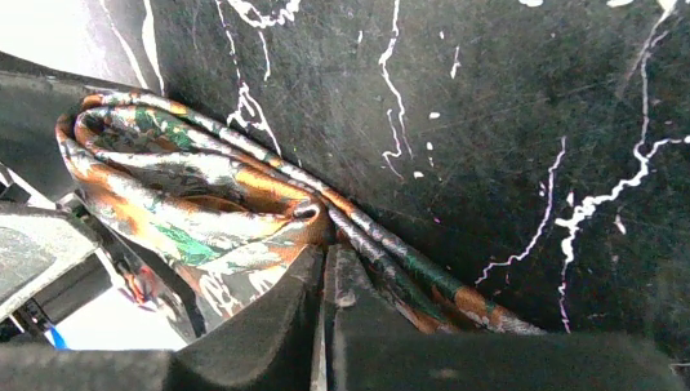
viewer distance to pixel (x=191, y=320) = 36 centimeters
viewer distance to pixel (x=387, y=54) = 10 centimeters
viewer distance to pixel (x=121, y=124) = 17 centimeters
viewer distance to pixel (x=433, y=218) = 12 centimeters
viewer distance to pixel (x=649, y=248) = 9 centimeters
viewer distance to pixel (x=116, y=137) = 17 centimeters
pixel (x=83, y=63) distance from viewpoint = 23 centimeters
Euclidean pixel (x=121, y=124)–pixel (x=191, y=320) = 21 centimeters
